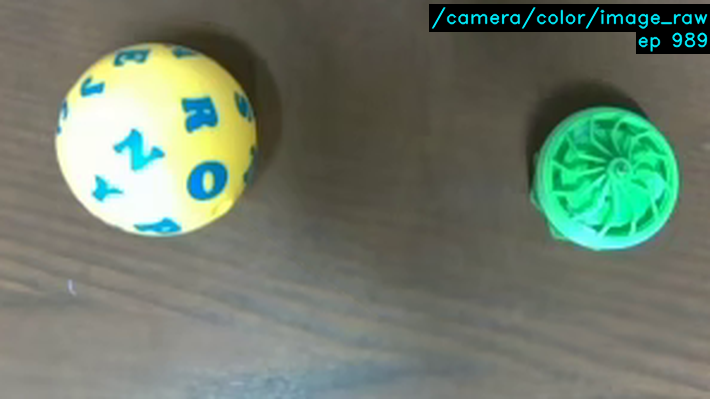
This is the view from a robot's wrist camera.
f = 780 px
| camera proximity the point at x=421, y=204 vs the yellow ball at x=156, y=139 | yellow ball at x=156, y=139 |
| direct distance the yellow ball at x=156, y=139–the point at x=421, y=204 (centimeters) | 11 |
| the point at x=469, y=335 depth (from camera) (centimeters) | 29 |
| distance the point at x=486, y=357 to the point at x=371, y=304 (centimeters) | 5 |
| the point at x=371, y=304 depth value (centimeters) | 30 |
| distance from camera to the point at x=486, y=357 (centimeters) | 29 |
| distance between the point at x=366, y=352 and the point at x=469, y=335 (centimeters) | 4 |
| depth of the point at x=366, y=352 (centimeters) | 29 |
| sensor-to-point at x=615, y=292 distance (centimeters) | 30 |
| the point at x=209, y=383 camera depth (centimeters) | 29 |
